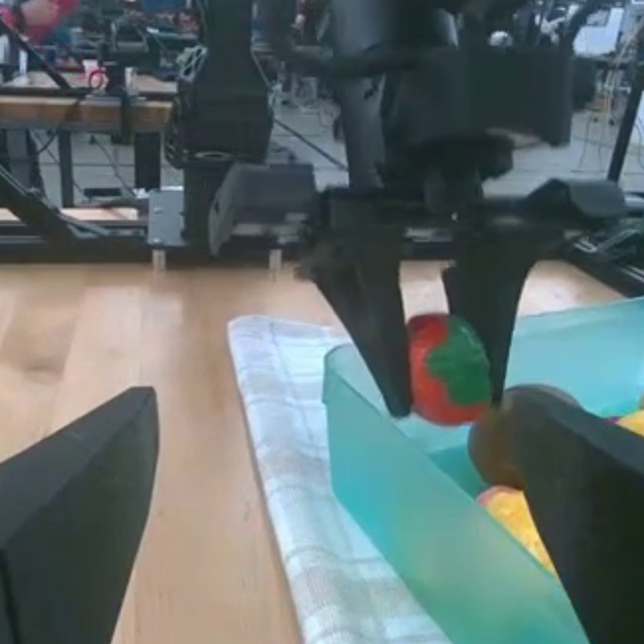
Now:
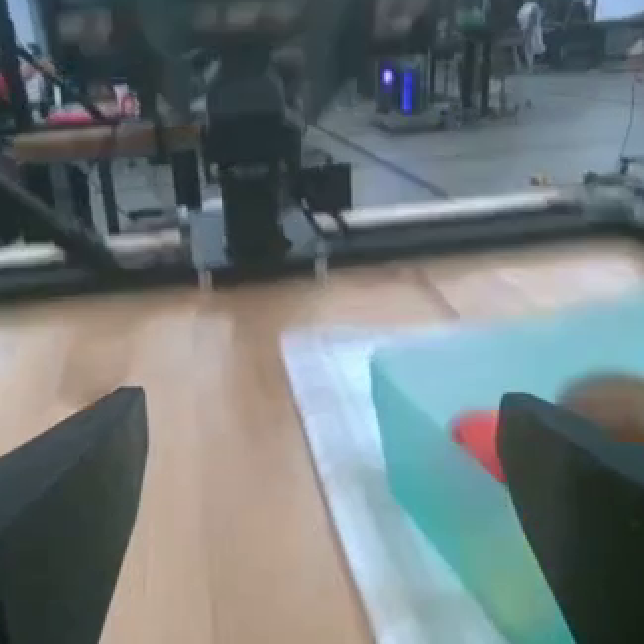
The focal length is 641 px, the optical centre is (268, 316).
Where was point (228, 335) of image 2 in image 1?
[177, 317]
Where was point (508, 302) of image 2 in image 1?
hidden
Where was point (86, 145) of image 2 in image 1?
[49, 114]
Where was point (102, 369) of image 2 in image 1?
[45, 338]
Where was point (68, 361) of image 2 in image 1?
[11, 327]
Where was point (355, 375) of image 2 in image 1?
[299, 366]
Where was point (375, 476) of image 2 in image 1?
[313, 464]
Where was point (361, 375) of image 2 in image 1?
[310, 367]
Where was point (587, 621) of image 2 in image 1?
on the gripper
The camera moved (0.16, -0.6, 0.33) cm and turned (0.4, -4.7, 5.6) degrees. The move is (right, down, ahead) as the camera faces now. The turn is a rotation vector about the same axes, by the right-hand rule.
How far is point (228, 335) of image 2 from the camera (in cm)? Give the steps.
In image 1: (177, 317)
Lens distortion: small
Without the rotation = (177, 317) rotated by (-0.4, 4.7, -5.6) degrees = (231, 328)
Shift in y = 328 - 335 = -7 px, too small to triangulate
Depth by eye: about 48.9 cm
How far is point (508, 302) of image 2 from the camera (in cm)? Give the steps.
In image 1: hidden, so can't triangulate
Depth by eye: about 50.8 cm
